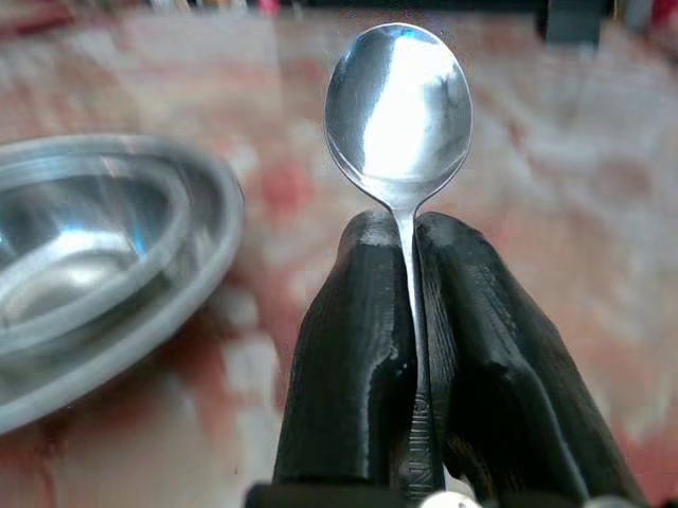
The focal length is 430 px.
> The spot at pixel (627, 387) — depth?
14.8 cm
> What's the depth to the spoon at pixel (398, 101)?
11.2 cm
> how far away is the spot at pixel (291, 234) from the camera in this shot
21.8 cm
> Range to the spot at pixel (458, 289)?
6.6 cm
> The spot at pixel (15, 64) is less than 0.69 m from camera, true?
Yep
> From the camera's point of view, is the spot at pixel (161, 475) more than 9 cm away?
Yep
